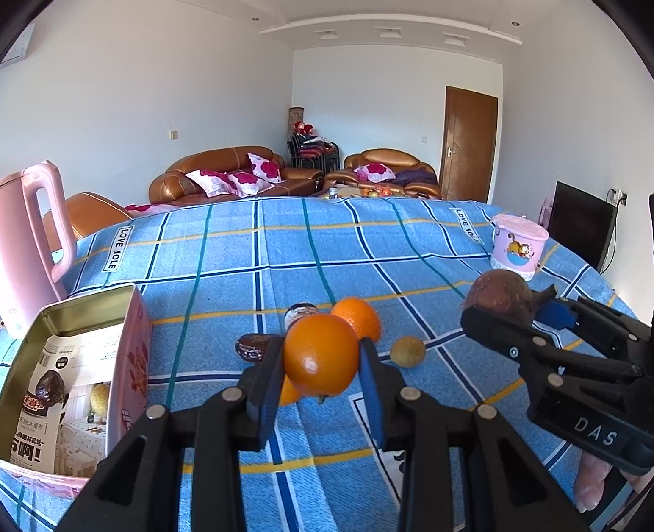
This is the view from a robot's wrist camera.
range to the lidded pink tub at pixel 518,251 (cm): 31.3
straight-line distance the lidded pink tub at pixel 518,251 to pixel 150,96 (cm): 287.0
relative depth the blue checked table at pixel 286,261 wrt the orange at pixel 321,357 (cm): 22.8
depth to pixel 117,294 (cm): 20.1
depth at the small yellow-green fruit at pixel 407,351 (cm): 19.0
